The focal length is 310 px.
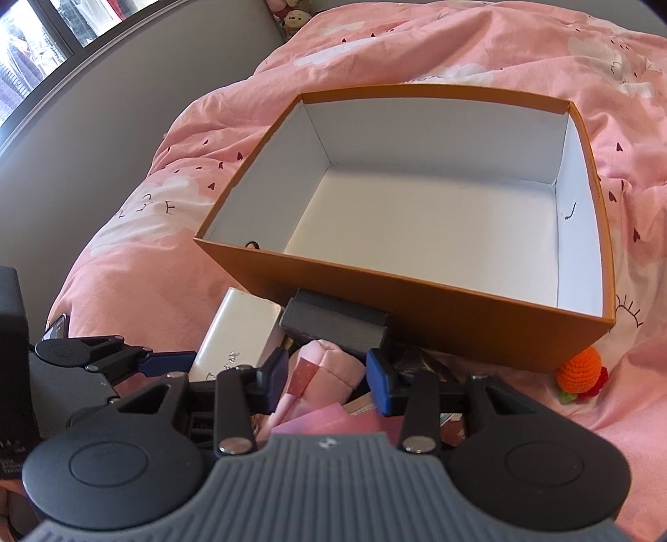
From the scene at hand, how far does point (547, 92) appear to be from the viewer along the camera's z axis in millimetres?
279

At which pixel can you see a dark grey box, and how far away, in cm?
(334, 325), 21.9 cm

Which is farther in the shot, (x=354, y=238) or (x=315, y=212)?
(x=315, y=212)

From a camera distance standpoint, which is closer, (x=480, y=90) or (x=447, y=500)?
(x=447, y=500)

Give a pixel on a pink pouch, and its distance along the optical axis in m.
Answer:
(329,363), 0.183 m

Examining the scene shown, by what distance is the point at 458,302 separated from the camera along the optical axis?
163 millimetres

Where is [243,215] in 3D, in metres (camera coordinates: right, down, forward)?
(-0.083, -0.064, 0.296)

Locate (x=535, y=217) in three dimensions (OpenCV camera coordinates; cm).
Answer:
(21.7, -6.7, 27.0)

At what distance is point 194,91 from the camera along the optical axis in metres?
1.268

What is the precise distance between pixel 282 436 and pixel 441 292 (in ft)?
0.415

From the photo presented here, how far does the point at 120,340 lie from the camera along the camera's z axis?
0.650 ft

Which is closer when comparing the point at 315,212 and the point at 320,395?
the point at 320,395

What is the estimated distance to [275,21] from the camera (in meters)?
1.498

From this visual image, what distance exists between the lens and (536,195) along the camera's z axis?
280 millimetres

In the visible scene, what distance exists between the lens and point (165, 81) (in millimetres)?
1107

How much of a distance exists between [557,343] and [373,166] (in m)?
0.309

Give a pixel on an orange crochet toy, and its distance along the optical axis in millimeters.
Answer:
(580, 371), 174 millimeters

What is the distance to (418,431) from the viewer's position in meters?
0.062

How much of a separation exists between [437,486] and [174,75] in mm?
1684

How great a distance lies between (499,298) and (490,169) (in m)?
0.247
